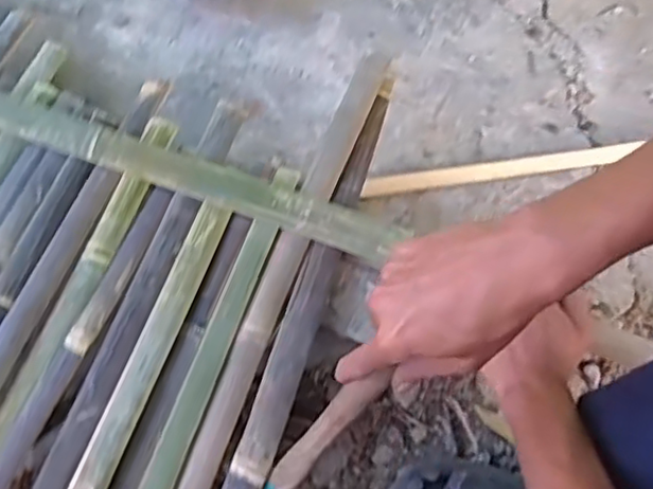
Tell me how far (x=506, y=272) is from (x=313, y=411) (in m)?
0.324

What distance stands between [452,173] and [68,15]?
1.691 feet

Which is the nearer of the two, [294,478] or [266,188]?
[294,478]

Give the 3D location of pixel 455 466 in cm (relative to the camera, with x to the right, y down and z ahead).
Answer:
(11.7, 20.5, 65.9)

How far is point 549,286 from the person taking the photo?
0.401m

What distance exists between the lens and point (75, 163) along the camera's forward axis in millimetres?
634

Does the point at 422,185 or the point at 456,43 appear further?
the point at 456,43

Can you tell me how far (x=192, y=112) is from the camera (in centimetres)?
74.9

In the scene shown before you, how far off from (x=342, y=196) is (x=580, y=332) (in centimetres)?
23.9

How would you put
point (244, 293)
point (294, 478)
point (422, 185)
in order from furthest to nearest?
point (422, 185) > point (244, 293) > point (294, 478)

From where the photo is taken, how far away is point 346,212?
2.085 feet

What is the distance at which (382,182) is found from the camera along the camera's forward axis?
758 mm

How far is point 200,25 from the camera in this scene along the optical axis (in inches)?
32.56

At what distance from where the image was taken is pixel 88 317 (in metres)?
0.576

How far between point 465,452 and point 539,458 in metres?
0.186

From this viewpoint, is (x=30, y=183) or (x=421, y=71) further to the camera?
(x=421, y=71)

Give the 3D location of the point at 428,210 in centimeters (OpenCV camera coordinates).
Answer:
(11.2, -4.0, 76.6)

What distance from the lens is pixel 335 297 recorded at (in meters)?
0.651

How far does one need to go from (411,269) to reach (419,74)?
47.3cm

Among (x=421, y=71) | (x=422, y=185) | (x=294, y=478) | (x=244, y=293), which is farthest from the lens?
(x=421, y=71)

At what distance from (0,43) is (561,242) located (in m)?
0.618

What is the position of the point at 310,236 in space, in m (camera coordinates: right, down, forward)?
(-0.017, -0.008, 0.629)

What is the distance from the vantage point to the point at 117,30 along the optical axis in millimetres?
812
